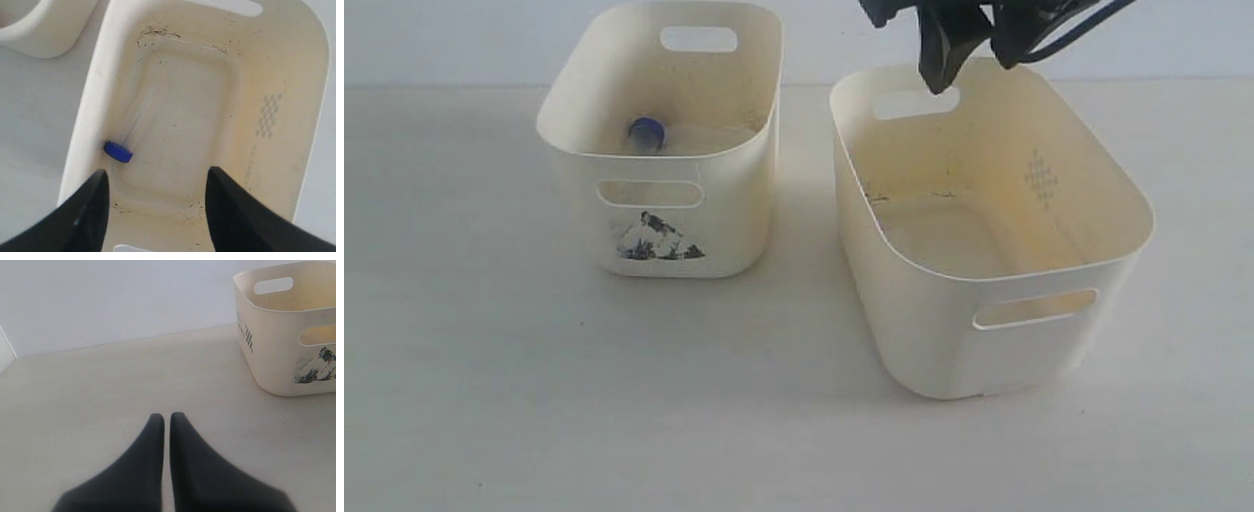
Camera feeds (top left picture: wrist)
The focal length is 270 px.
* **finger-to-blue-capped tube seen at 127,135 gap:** 22.6 cm
